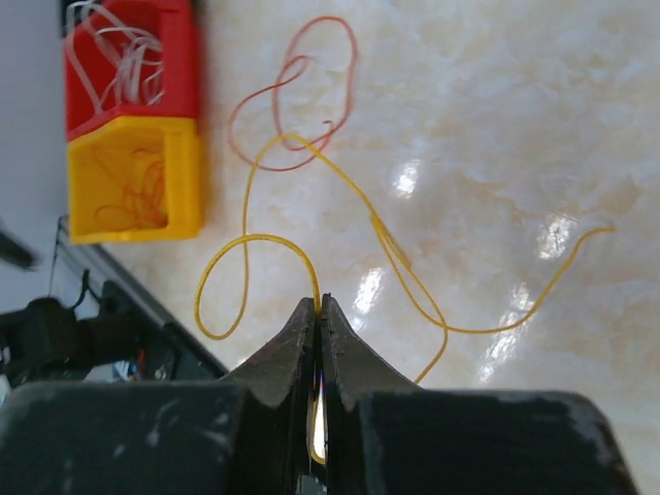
Query: need width of the yellow bin at (136, 167)
Use cm.
Result: Best guess: 12.1 centimetres.
Query: What is the depth value of the red plastic bin at (166, 20), in cm?
Result: Close to 39.6 centimetres.
Query: Find the depth of the yellow bin at (136, 167). Use cm.
Result: Roughly 50.1 centimetres from the viewpoint.
